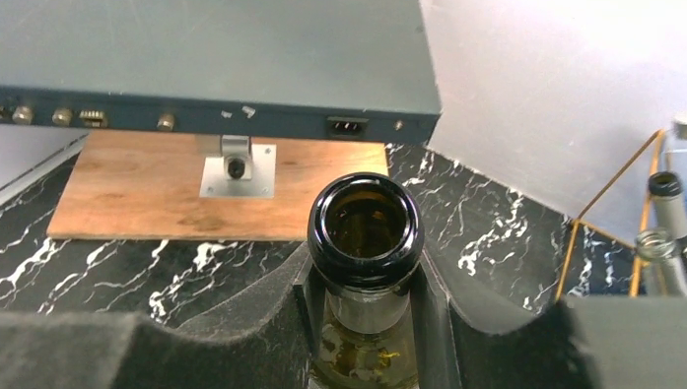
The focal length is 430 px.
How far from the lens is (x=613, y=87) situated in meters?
0.50

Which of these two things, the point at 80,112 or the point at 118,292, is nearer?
the point at 80,112

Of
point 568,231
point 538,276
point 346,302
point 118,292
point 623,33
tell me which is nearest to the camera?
point 346,302

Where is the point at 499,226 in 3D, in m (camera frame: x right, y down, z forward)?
(0.236, 0.048, 0.630)

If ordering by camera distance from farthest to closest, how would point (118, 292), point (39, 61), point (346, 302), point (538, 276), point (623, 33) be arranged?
point (538, 276) > point (118, 292) > point (623, 33) > point (39, 61) > point (346, 302)

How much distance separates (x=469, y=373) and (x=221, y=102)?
28.0 centimetres

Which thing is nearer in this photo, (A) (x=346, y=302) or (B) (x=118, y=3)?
(A) (x=346, y=302)

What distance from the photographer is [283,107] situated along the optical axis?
0.31m

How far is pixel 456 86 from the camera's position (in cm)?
61.3

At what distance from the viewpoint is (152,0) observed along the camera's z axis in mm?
347

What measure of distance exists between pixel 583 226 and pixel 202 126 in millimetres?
590

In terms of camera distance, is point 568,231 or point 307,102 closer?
point 307,102

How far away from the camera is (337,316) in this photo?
136 mm

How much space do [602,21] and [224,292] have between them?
55.0 centimetres

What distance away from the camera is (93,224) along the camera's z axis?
21.95 inches

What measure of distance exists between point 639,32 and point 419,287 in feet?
1.65

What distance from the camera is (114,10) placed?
13.23 inches

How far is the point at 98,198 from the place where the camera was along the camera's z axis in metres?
0.58

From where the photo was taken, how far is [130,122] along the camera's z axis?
1.040 ft

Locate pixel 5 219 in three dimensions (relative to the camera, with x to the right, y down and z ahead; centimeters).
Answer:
(-42.4, 3.1, 56.5)

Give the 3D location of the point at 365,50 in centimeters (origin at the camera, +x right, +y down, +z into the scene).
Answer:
(1.8, -11.7, 34.5)

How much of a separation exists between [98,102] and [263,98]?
110mm

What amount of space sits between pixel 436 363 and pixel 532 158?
608mm
